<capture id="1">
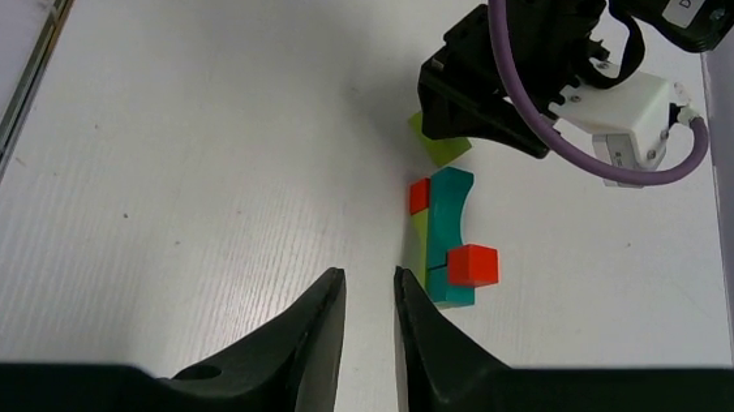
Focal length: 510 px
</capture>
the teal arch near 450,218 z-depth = 38.2 cm
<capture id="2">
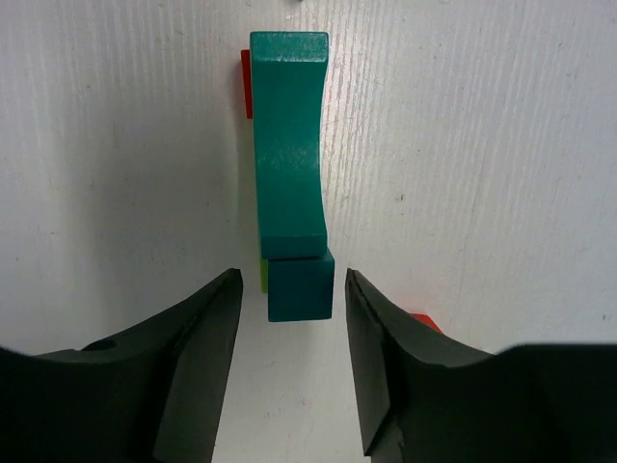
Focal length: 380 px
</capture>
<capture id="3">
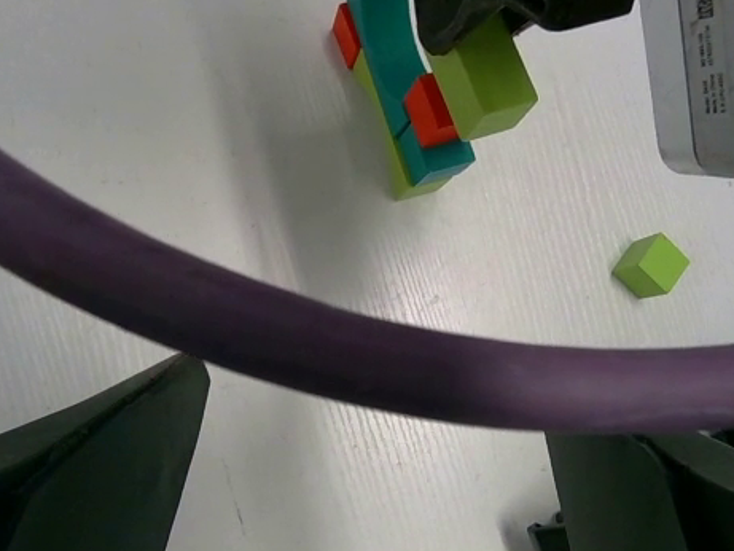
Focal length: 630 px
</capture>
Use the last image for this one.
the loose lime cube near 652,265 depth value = 33.5 cm
